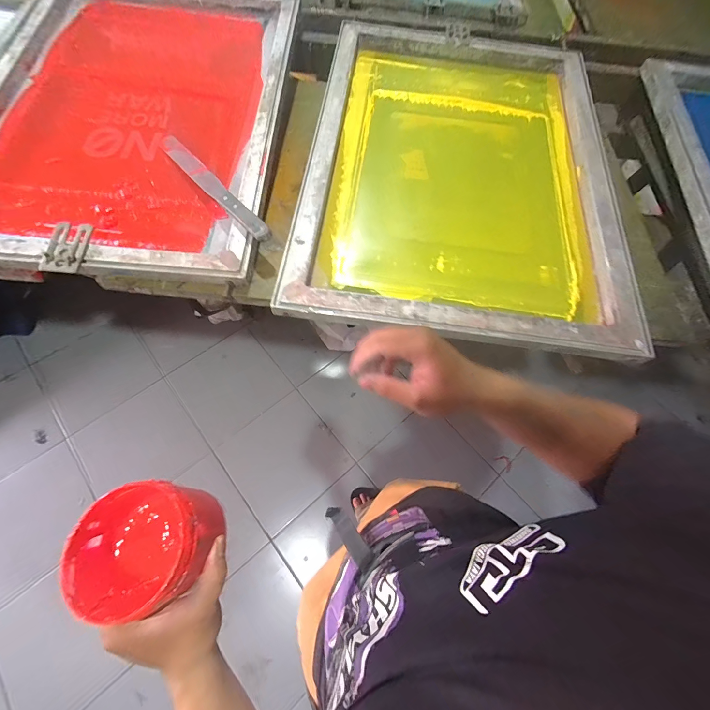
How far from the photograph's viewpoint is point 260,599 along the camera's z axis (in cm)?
106.7

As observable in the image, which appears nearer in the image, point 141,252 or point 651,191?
point 141,252

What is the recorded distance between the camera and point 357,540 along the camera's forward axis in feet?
1.28

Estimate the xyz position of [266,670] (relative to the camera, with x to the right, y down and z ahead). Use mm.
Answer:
(-276, 987, 999)

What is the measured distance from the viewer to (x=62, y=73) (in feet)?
2.02

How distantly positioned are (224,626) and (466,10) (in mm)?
1927

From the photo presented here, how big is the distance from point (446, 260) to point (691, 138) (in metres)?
0.57

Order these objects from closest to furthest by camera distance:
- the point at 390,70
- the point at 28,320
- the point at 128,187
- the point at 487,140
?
the point at 128,187, the point at 487,140, the point at 390,70, the point at 28,320

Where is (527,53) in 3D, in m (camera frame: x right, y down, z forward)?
(0.377, -0.657, 0.696)

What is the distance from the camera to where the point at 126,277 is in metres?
0.47

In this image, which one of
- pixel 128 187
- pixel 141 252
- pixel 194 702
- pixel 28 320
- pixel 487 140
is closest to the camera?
pixel 194 702

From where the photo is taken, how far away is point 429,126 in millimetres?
616

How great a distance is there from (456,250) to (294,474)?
104.5 cm

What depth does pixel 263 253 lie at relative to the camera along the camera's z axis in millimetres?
508

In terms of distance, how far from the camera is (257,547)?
112.2 cm

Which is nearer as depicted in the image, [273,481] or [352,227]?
[352,227]

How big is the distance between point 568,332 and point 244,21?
2.975 feet

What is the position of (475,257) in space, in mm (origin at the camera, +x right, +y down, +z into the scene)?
(194, -157, 515)

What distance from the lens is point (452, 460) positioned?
1.16 m

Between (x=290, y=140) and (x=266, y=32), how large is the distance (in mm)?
267

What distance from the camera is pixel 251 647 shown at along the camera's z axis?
3.337ft

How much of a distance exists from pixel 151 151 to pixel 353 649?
29.99 inches

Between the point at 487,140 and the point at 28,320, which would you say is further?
the point at 28,320
